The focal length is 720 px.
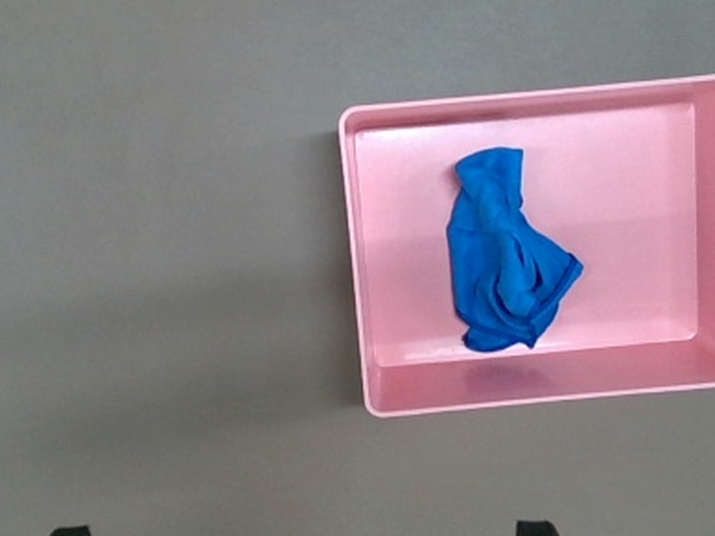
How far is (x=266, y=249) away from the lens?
633 mm

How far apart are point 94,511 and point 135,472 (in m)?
0.057

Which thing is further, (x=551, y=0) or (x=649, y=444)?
(x=649, y=444)

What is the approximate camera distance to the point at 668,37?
60.2 cm

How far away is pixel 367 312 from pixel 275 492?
198 millimetres

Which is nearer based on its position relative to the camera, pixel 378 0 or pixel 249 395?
pixel 378 0

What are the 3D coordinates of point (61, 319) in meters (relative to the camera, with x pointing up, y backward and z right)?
(-0.047, -0.642, -0.268)

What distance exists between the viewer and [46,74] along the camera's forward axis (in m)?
0.609

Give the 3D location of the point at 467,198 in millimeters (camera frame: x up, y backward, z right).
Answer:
(59, -602, 92)

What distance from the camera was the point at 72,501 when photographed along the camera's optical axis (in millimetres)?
669

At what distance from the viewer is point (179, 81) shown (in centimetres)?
61.0

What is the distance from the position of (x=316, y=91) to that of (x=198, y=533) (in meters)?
0.425

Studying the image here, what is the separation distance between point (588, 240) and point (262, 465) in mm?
361

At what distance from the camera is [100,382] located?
651 millimetres

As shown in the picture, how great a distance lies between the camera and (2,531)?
67.4 centimetres

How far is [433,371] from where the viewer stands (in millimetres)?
633

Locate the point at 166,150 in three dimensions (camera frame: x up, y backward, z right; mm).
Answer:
(102, -619, -166)

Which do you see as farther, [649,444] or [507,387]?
[649,444]

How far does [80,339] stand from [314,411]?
0.732 feet

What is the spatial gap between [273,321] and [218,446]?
131 millimetres

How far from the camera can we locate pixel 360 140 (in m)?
0.619
